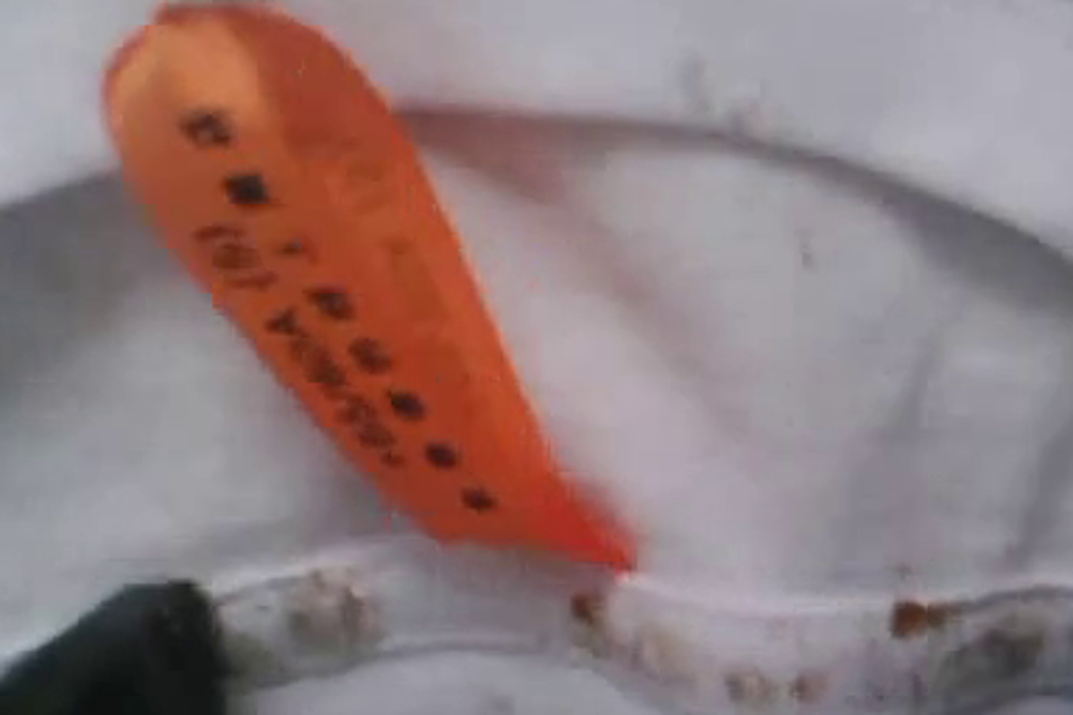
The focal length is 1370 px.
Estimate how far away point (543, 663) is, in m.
0.119
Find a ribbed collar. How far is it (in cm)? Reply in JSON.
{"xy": [688, 680], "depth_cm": 11.6}
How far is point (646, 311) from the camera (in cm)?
10.8
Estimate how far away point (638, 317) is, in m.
0.108
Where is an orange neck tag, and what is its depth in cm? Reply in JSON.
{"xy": [336, 286], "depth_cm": 9.5}
